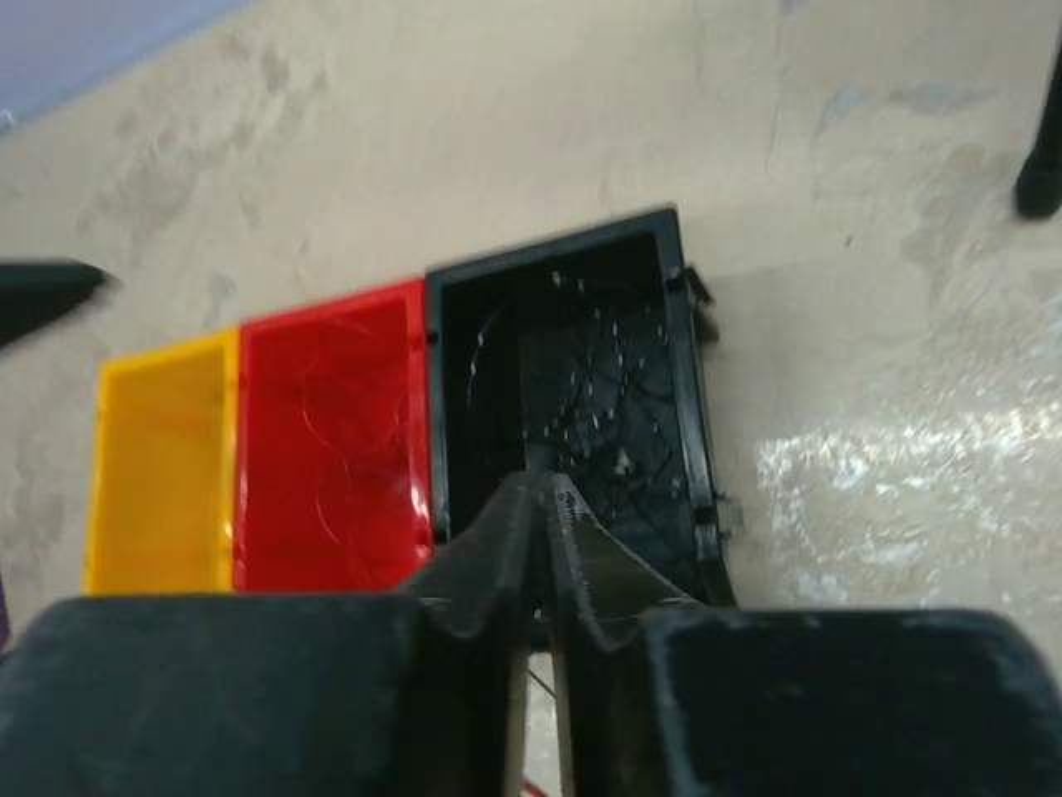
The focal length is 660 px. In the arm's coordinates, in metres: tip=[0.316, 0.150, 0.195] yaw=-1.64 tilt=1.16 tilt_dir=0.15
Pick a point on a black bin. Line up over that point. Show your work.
Black bin: at (566, 364)
Going straight down, the gripper lands at: (712, 527)
Offset right in the image ≈ -0.071 m
Offset up in the image ≈ 0.087 m
Image right, in the arm's axes = (cos(yaw), sin(yaw)) = (cos(-1.64), sin(-1.64)) = (-0.069, -0.998)
Image up, in the arm's axes = (-sin(yaw), cos(yaw)) = (0.998, -0.069)
Move = offset right * image right + offset up * image up = -0.071 * (-0.069, -0.998) + 0.087 * (0.998, -0.069) = (0.092, 0.065) m
Target = tip + move = (0.316, 0.150) + (0.092, 0.065) = (0.408, 0.215) m
Distance to move = sqrt(0.092^2 + 0.065^2) = 0.113 m
Lined up to begin with (within 0.02 m)? 0.113 >= 0.02, so no
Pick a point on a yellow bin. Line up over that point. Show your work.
Yellow bin: at (160, 522)
Going straight down, the gripper lands at: (712, 527)
Offset right in the image ≈ -0.335 m
Offset up in the image ≈ 0.007 m
Image right, in the arm's axes = (cos(yaw), sin(yaw)) = (cos(-1.64), sin(-1.64)) = (-0.069, -0.998)
Image up, in the arm's axes = (-sin(yaw), cos(yaw)) = (0.998, -0.069)
Move = offset right * image right + offset up * image up = -0.335 * (-0.069, -0.998) + 0.007 * (0.998, -0.069) = (0.030, 0.334) m
Target = tip + move = (0.316, 0.150) + (0.030, 0.334) = (0.346, 0.484) m
Distance to move = sqrt(0.030^2 + 0.334^2) = 0.335 m
Lined up to begin with (within 0.02 m)? 0.335 >= 0.02, so no
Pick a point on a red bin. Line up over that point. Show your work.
Red bin: at (334, 465)
Going straight down, the gripper lands at: (712, 527)
Offset right in the image ≈ -0.211 m
Offset up in the image ≈ 0.038 m
Image right, in the arm's axes = (cos(yaw), sin(yaw)) = (cos(-1.64), sin(-1.64)) = (-0.069, -0.998)
Image up, in the arm's axes = (-sin(yaw), cos(yaw)) = (0.998, -0.069)
Move = offset right * image right + offset up * image up = -0.211 * (-0.069, -0.998) + 0.038 * (0.998, -0.069) = (0.052, 0.208) m
Target = tip + move = (0.316, 0.150) + (0.052, 0.208) = (0.368, 0.358) m
Distance to move = sqrt(0.052^2 + 0.208^2) = 0.214 m
Lined up to begin with (within 0.02 m)? 0.214 >= 0.02, so no
